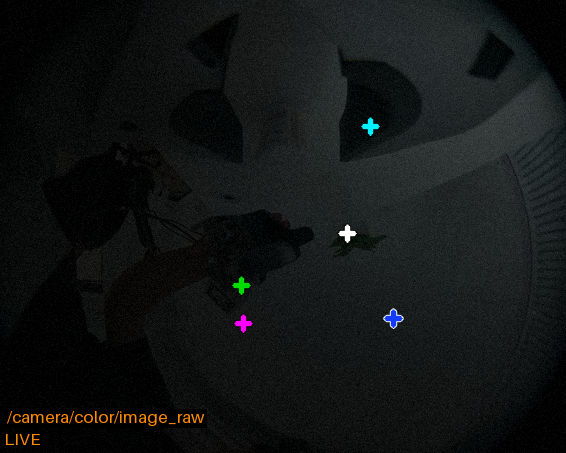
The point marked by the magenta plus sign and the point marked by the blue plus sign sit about 87 cm from each other.
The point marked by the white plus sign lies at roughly 39 cm from the camera.
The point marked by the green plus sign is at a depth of 20 cm.
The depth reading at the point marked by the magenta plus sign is 78 cm.
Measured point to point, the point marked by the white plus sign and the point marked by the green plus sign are 33 cm apart.
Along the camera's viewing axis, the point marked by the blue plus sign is 39 cm out.
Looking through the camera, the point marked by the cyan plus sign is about 5 cm away.
